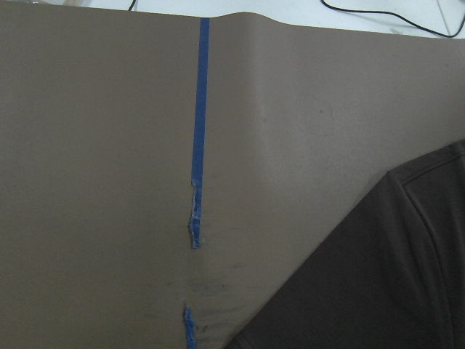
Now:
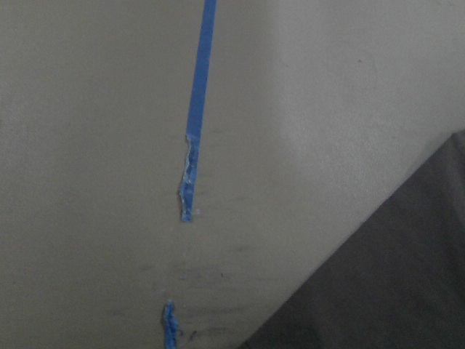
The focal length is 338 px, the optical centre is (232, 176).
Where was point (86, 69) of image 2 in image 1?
[110, 128]
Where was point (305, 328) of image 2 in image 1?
[280, 319]
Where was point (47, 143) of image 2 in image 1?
[87, 192]
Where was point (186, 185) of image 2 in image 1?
[194, 220]
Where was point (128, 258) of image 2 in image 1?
[156, 277]
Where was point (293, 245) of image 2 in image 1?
[271, 262]
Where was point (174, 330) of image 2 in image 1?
[192, 326]
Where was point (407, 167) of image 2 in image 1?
[353, 199]
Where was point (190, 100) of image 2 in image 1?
[192, 151]
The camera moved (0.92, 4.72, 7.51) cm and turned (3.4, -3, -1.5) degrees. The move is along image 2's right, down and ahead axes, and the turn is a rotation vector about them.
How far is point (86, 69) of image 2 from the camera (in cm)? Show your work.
In image 1: (110, 128)
Lens distortion: small
Without the rotation = (110, 128) rotated by (-3.4, 3, 1.5) degrees = (131, 146)
Parallax in y = 146 - 69 = 77 px
Pixels from centre = 146 - 176 = -30 px
Depth = (focal length × move down - pixels from centre × move ahead) / parallax = (338 × 4.72 - (-30) × 7.51) / 77 = (1595.36 - (-225.3)) / 77 = 1820.66 / 77 = 23.6 cm
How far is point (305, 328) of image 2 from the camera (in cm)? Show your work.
In image 1: (280, 319)
Lens distortion: small
Without the rotation = (280, 319) rotated by (-3.4, 3, 1.5) degrees = (296, 346)
Parallax in y = 346 - 328 = 18 px
Pixels from centre = 346 - 176 = 170 px
Depth = (focal length × move down - pixels from centre × move ahead) / parallax = (338 × 4.72 - 170 × 7.51) / 18 = (1595.36 - 1276.7) / 18 = 318.66 / 18 = 17.7 cm
